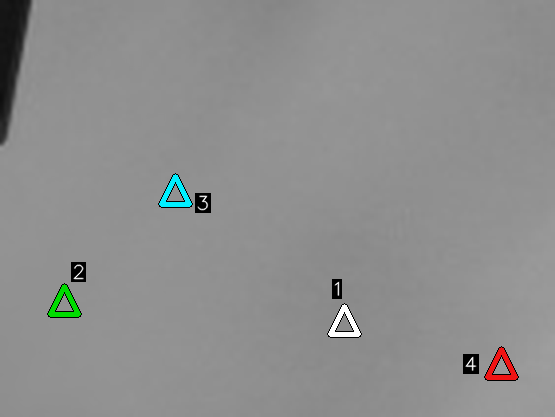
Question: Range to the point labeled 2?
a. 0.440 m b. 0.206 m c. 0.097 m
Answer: b. 0.206 m

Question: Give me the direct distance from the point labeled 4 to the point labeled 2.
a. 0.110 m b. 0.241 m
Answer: a. 0.110 m

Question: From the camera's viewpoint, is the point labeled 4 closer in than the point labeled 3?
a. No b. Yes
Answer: a. No

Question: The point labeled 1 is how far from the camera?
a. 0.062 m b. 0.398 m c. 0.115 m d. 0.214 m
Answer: d. 0.214 m

